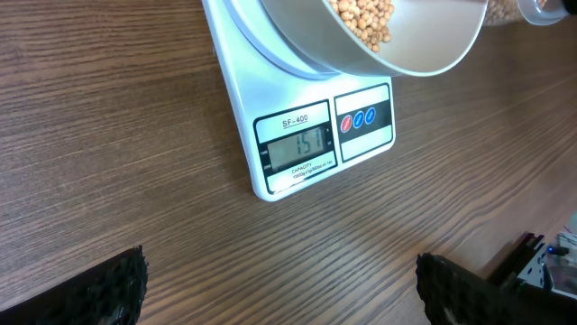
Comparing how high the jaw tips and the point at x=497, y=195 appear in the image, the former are lower.
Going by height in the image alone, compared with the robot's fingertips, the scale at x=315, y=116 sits higher.
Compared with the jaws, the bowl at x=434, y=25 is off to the right.
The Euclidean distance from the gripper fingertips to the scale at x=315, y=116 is 0.143m.
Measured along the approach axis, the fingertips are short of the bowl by 0.154m.
